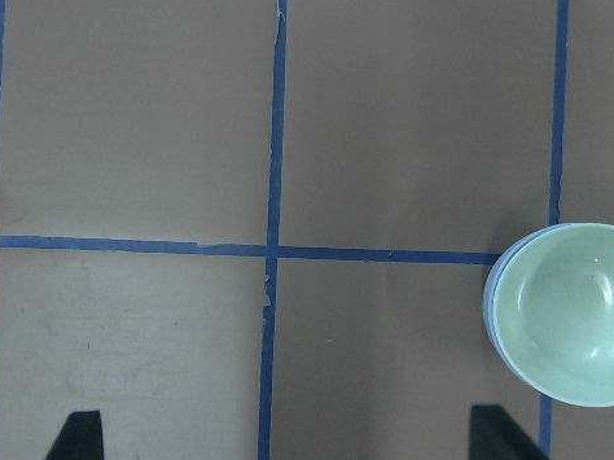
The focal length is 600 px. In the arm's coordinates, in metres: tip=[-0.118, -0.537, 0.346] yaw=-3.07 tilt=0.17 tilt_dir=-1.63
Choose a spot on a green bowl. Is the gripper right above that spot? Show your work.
Green bowl: at (566, 288)
Spot straight below the gripper: (245, 297)
Error right in the picture ≈ 0.270 m
Error up in the picture ≈ 0.004 m
Picture right, in the arm's axes = (cos(yaw), sin(yaw)) = (cos(-3.07), sin(-3.07)) = (-0.997, -0.072)
Picture up, in the arm's axes = (-sin(yaw), cos(yaw)) = (0.072, -0.997)
Move = error right × picture right + error up × picture up = 0.270 × (-0.997, -0.072) + 0.004 × (0.072, -0.997) = (-0.269, -0.023) m
New position = tip + move = (-0.118, -0.537) + (-0.269, -0.023) = (-0.387, -0.560) m
Distance to move = √((-0.269)² + (-0.023)²) = 0.270 m
Lined up (within 0.02 m)? 0.270 ≥ 0.02, so no
